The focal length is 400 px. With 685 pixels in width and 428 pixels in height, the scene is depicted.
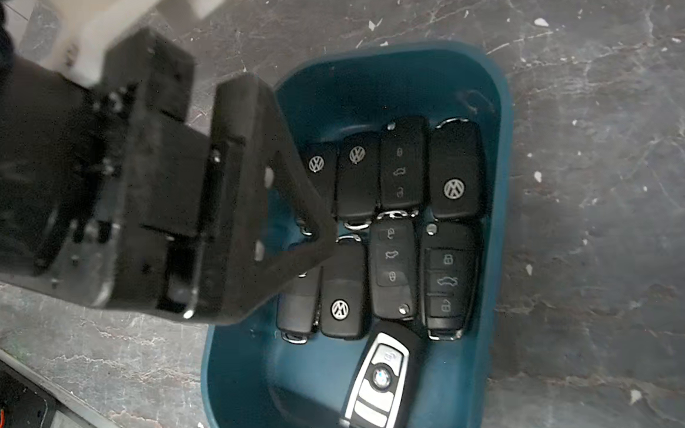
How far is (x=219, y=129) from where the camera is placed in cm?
11.4

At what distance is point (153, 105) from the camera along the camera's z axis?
9.4 cm

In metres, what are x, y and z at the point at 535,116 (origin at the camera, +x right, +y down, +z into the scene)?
(0.126, -0.059, 0.279)

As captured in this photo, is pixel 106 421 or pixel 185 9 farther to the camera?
pixel 106 421

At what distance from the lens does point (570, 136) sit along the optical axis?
0.877ft

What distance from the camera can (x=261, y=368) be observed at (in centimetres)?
27.9

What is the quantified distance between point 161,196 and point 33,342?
447mm

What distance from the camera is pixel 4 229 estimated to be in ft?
0.28

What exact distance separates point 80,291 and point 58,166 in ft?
0.10

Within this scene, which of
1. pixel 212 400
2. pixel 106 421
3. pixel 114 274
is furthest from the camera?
pixel 106 421

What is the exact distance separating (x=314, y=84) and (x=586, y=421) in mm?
255

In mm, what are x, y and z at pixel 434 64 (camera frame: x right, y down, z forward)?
(54, -83, 253)

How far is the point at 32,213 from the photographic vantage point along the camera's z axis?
90mm

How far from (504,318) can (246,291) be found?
0.632 ft

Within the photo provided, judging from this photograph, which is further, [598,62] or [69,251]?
[598,62]

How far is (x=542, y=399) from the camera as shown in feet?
0.75

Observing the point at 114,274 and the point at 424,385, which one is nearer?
the point at 114,274

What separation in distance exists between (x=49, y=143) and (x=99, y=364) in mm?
345

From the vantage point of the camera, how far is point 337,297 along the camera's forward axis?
26.9 cm

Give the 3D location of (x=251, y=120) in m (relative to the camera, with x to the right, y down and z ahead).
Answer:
(-0.026, -0.024, 0.112)

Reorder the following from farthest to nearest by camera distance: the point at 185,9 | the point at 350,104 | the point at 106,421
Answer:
the point at 106,421, the point at 350,104, the point at 185,9

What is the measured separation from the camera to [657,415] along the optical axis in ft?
0.69

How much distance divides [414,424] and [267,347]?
115 mm
